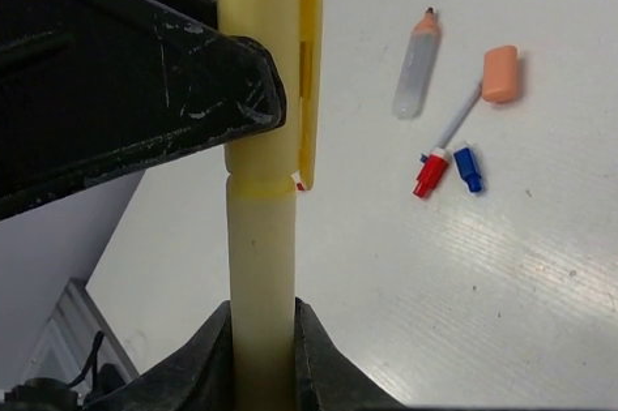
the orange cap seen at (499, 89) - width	2.4 cm
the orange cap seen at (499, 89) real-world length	4.3 cm
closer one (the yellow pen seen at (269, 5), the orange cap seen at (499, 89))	the yellow pen
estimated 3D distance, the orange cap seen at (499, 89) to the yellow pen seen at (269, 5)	34.0 cm
